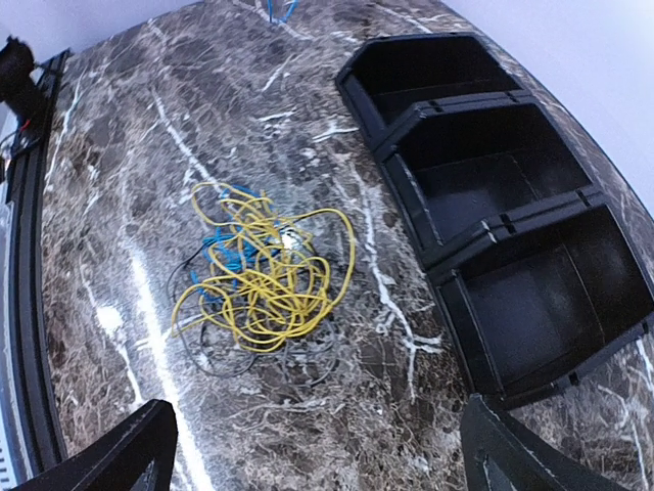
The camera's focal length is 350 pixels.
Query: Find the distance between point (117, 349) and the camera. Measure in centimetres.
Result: Approx. 27.2 centimeters.
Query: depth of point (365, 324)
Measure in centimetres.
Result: Approx. 27.8 centimeters.
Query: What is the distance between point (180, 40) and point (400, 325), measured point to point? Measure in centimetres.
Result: Approx. 54.3 centimeters.
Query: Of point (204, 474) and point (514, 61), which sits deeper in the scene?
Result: Point (514, 61).
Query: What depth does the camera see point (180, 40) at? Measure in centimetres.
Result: Approx. 48.3 centimeters.
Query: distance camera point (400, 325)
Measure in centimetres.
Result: Approx. 27.6 centimeters.
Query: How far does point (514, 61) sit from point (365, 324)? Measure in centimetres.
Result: Approx. 46.6 centimeters.
